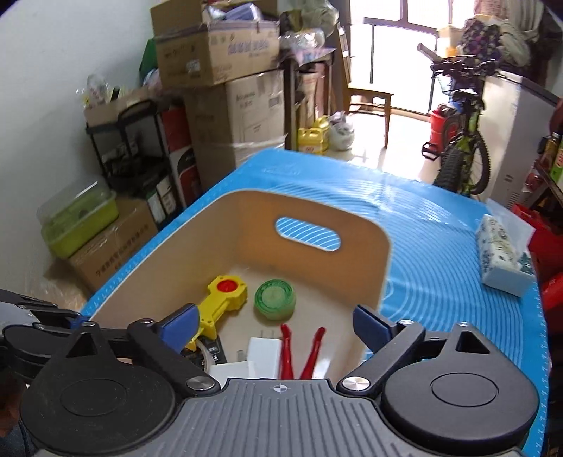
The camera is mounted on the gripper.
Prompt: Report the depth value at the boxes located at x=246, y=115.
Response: 92.9 cm.

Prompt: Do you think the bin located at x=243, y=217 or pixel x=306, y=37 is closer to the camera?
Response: The bin located at x=243, y=217.

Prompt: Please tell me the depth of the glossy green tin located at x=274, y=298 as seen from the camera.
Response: 30.4 cm.

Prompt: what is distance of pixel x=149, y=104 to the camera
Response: 82.2 cm.

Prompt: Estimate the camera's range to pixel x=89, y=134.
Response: 87.5 cm.

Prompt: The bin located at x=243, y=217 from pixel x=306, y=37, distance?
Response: 129.8 cm.

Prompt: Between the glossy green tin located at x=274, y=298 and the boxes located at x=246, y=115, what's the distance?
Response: 85.9 cm.

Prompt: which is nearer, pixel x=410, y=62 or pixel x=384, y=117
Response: Pixel x=384, y=117.

